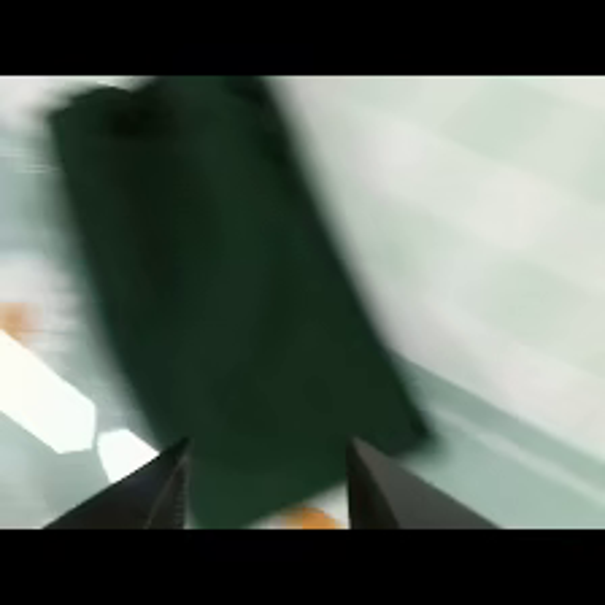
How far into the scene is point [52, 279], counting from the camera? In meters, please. 0.484
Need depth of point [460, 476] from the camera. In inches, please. 14.5
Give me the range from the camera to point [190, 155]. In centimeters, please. 41.0
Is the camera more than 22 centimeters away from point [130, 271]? Yes
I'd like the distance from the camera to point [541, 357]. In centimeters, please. 34.0
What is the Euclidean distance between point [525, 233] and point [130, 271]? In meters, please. 0.261
